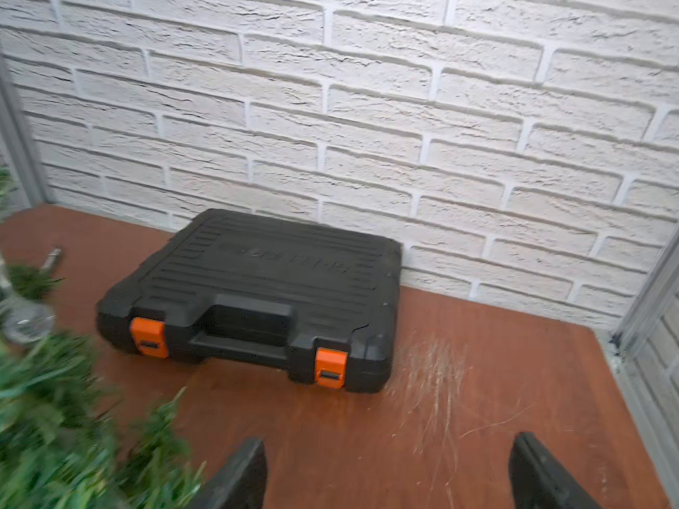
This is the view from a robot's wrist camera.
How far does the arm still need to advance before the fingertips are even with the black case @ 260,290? 33 cm
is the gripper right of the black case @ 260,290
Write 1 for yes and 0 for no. 1
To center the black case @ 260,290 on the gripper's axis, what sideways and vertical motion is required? 18 cm to the left, 16 cm down
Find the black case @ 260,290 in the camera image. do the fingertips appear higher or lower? lower
